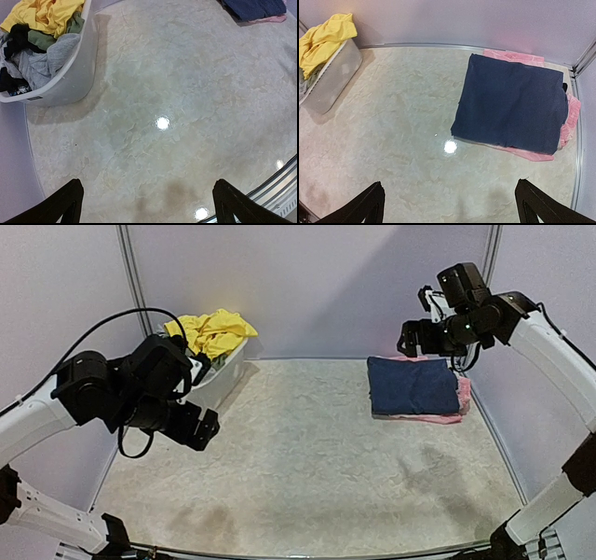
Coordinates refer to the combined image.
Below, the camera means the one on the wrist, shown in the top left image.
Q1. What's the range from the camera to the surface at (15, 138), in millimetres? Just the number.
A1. 357

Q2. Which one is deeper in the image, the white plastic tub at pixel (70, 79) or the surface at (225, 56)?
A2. surface at (225, 56)

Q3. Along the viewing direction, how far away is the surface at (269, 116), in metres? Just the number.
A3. 0.316

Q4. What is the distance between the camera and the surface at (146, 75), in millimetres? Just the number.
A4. 386

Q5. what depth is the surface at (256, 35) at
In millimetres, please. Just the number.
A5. 380

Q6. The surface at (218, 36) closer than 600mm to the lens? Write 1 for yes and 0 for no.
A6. 1

